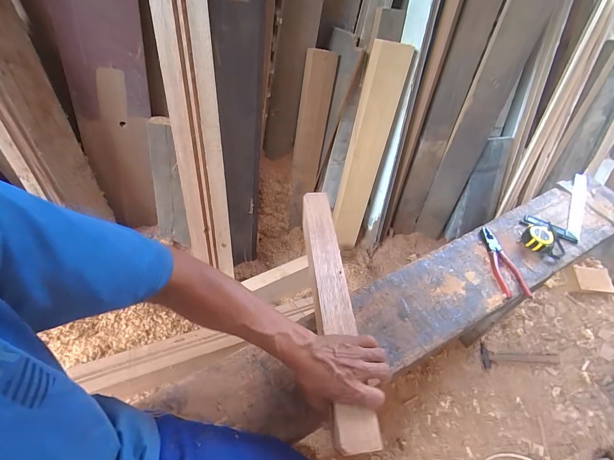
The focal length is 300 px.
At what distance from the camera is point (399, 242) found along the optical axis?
1321mm

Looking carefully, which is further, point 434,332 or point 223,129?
point 223,129

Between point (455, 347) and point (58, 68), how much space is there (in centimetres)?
145.4

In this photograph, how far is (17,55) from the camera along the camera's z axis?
1.819 feet

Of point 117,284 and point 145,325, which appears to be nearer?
point 117,284

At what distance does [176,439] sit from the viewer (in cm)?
40.1

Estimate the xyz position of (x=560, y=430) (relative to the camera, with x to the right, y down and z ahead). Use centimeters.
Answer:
(86.8, 68.5, 103.1)

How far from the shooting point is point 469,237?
78.4 centimetres

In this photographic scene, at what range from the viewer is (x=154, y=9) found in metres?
0.52

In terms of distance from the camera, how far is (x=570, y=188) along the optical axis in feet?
3.00

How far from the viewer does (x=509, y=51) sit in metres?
0.99

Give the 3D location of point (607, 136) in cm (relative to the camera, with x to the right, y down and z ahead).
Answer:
(117.9, -36.6, 118.4)

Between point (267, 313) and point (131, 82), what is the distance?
0.59 m

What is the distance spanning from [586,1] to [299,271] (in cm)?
140.6

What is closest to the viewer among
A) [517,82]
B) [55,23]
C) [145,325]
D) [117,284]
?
[117,284]

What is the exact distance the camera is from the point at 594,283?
1.27 metres

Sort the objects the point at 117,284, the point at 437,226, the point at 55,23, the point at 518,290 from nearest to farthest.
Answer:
1. the point at 117,284
2. the point at 55,23
3. the point at 518,290
4. the point at 437,226

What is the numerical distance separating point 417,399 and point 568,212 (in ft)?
2.56

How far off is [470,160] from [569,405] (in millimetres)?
947

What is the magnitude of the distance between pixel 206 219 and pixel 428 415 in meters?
1.01

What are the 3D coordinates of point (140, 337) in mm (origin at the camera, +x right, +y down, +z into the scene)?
(-435, 282, 790)

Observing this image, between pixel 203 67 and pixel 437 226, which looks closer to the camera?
pixel 203 67

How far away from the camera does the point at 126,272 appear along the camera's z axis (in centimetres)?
31.6
